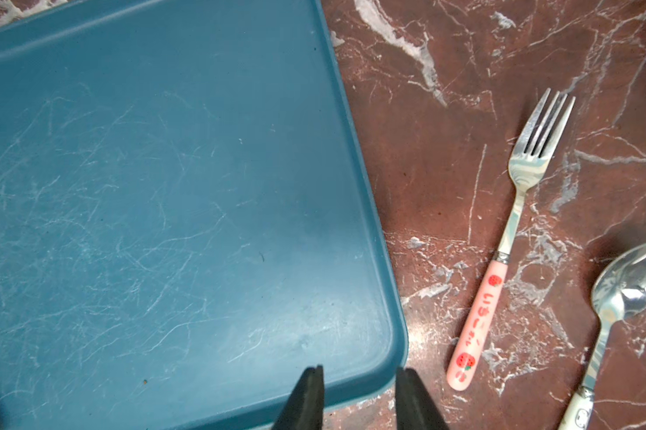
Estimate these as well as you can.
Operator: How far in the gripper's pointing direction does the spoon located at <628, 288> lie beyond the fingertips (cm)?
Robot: It's 7.7 cm.
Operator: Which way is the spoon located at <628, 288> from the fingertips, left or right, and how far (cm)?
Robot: 16.0 cm right to line up with the spoon located at <628, 288>.
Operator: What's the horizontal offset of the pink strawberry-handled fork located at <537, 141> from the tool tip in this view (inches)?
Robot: Around 4.4 in right.
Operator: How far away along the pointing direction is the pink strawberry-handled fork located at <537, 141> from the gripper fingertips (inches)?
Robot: 4.9 in or so.
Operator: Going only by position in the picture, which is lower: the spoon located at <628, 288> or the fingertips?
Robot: In the picture, the fingertips appear lower than the spoon located at <628, 288>.
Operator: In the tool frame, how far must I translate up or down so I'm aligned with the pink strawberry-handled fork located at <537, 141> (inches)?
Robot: The up/down offset of the pink strawberry-handled fork located at <537, 141> from the tool axis, in the gripper's own frame, is 1.7 in up.
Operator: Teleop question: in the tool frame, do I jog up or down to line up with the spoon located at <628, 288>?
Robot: In gripper coordinates, pointing straight at the spoon located at <628, 288> requires the gripper to move down.
